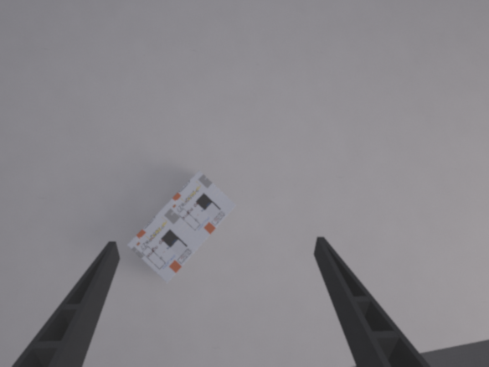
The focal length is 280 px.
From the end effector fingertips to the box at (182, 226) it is 12 in.
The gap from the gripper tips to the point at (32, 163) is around 17 in.
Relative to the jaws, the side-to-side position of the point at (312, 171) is 7 in to the right.
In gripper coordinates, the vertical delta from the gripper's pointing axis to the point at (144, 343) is 13 in down.
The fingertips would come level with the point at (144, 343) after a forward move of 6 in.
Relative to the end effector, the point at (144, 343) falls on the left.
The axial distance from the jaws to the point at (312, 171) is 13 in.
